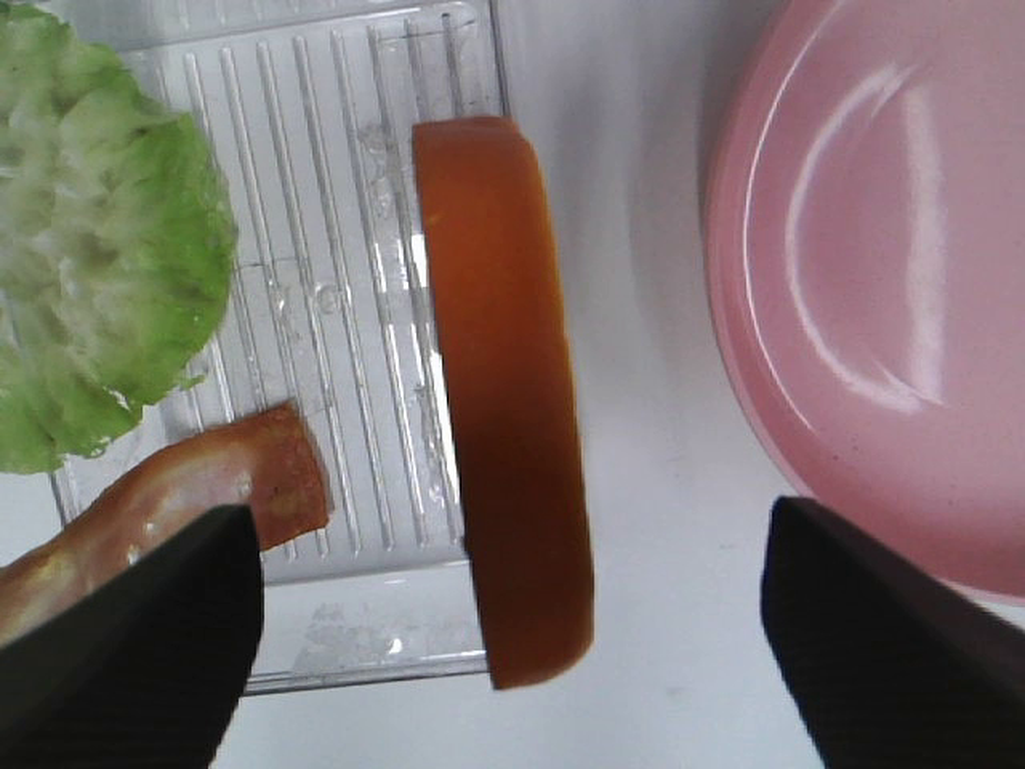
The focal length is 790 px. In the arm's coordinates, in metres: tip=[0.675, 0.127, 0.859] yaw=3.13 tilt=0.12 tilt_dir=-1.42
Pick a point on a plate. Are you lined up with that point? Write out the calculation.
Plate: pixel (867, 212)
Going straight down, the gripper lands at: (509, 557)
Error right in the image ≈ 0.101 m
Error up in the image ≈ 0.045 m
Image right, in the arm's axes = (cos(yaw), sin(yaw)) = (cos(3.13), sin(3.13)) = (-1.000, 0.012)
Image up, in the arm's axes = (-sin(yaw), cos(yaw)) = (-0.012, -1.000)
Move = error right × image right + error up × image up = 0.101 × (-1.000, 0.012) + 0.045 × (-0.012, -1.000) = (-0.102, -0.044) m
New position = tip + move = (0.675, 0.127) + (-0.102, -0.044) = (0.573, 0.083) m
Length of the move = √((-0.102)² + (-0.044)²) = 0.111 m
Lined up (within 0.02 m)? 0.111 ≥ 0.02, so no
